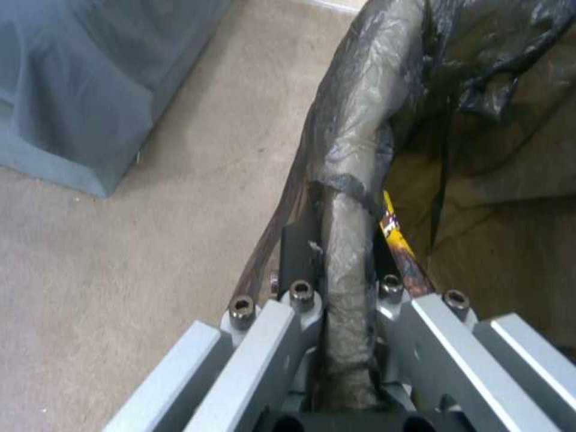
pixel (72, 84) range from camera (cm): 40
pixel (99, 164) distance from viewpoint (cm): 54
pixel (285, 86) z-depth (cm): 79
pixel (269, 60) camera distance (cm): 84
